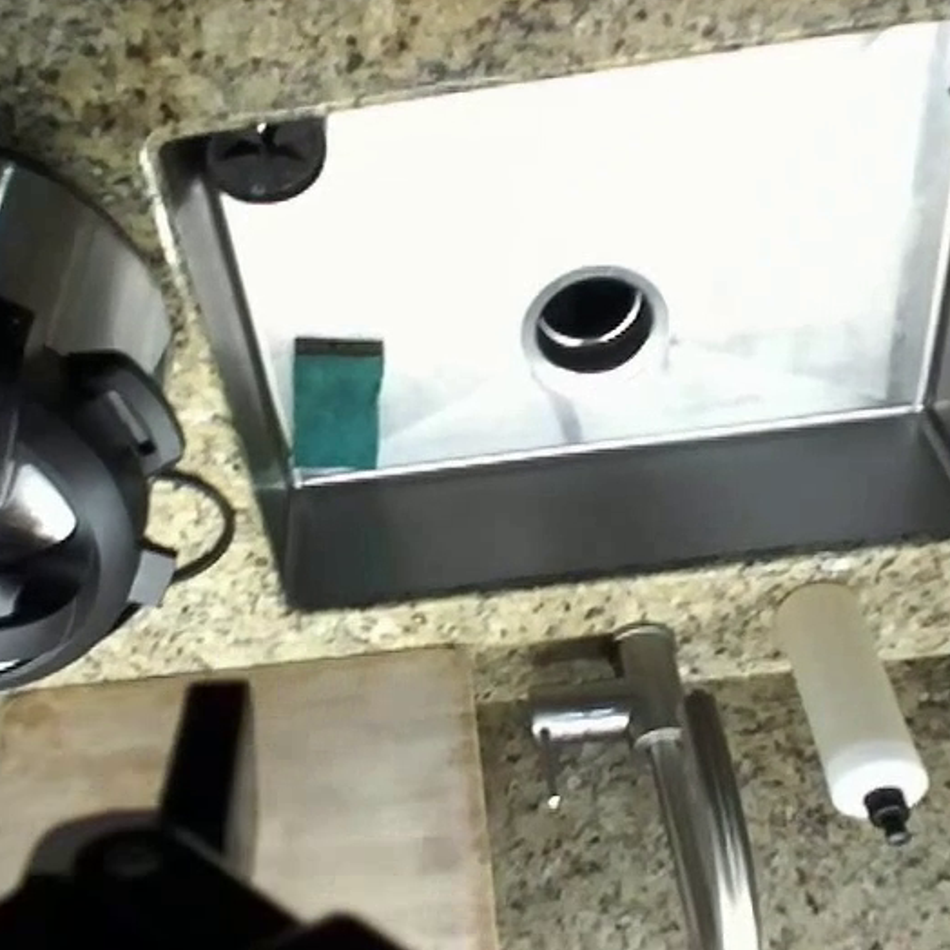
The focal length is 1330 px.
**After swapping the soap bottle near (845,702) with the green sponge, is the soap bottle near (845,702) on the right or left side of the green sponge, as seen by the camera?**
left

**If someone pokes the left side of the faucet from the camera's perspective, does it slide farther or closer with respect to the green sponge?**
farther

**If a banner gradually covered the image from the bottom up, which of the soap bottle near (845,702) or the green sponge would be hidden first?**
the soap bottle

**If the photo were flipped upside down, which of the green sponge or the soap bottle near (845,702) would end up nearer the top edge?**
the soap bottle

**A hand reaching in from which edge of the photo is less likely to knock the soap bottle near (845,702), right or left?**
left

